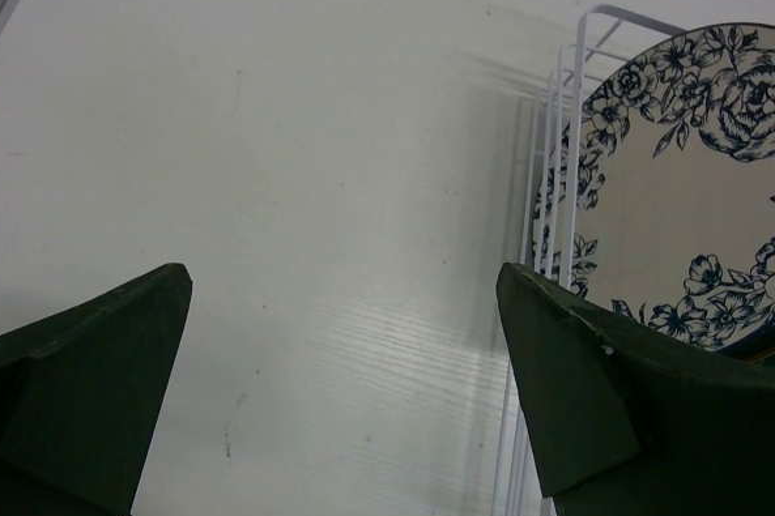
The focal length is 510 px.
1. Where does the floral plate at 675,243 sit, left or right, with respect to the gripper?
right
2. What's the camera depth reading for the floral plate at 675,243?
0.300 metres
